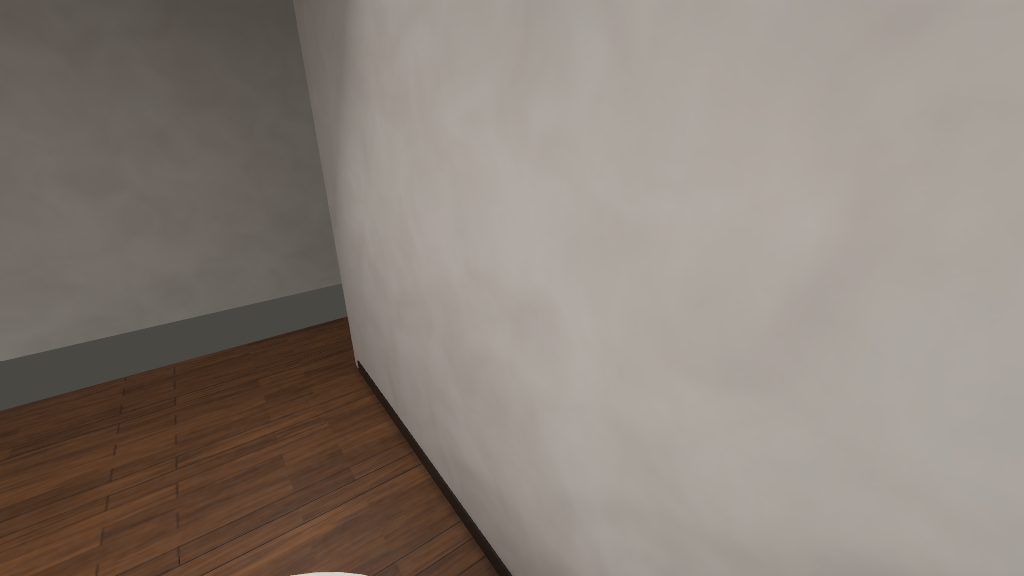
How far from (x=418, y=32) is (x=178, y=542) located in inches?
96.31

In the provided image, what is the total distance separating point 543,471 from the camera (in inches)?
52.50

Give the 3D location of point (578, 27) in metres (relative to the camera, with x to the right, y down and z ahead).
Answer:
(0.129, -0.504, 0.814)

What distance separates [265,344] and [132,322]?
4.207 feet

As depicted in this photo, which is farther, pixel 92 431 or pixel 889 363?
pixel 92 431

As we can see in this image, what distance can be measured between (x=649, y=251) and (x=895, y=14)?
17.43 inches

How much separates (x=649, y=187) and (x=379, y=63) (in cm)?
129.3

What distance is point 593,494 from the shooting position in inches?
45.09

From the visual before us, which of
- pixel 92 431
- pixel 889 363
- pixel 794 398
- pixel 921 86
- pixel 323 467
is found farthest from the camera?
pixel 92 431

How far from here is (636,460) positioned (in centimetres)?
97.6

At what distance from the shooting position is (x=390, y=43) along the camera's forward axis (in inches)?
58.05

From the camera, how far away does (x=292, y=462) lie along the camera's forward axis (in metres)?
2.402

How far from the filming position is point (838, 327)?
58.3 cm

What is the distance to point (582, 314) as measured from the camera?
3.296 feet

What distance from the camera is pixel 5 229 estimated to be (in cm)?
306.6

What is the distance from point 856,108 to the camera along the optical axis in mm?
512

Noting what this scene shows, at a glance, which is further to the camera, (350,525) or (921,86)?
(350,525)

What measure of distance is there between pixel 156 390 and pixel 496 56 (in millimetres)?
3405

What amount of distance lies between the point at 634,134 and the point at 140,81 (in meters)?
4.142

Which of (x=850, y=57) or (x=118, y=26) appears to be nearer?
(x=850, y=57)

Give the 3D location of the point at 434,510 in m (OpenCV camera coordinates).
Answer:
(-0.393, 1.127, 2.130)

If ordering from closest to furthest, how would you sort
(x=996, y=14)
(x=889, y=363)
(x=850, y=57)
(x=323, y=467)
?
(x=996, y=14)
(x=850, y=57)
(x=889, y=363)
(x=323, y=467)

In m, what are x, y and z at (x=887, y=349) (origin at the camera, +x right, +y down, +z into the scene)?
(0.486, 0.080, 0.544)
